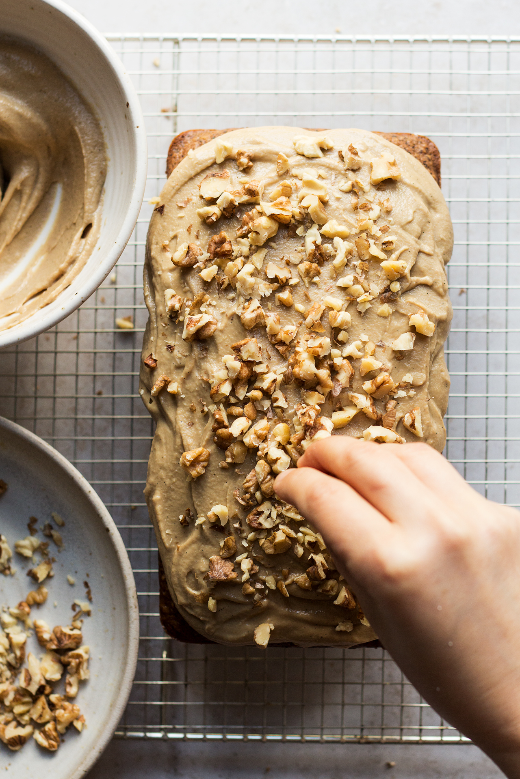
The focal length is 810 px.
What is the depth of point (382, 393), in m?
0.331
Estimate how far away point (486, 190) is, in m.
0.415
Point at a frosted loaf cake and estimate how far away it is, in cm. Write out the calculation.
Pixel: (284, 360)
Endpoints: (233, 641), (327, 131)
Span in pixels = √((327 − 233)² + (641 − 131)²) = 519 px
Physical span ≈ 21.5 cm
Distance = focal length × physical span / span in pixels = 810 × 21.5 / 519 = 33.6 cm
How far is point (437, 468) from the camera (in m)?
0.259
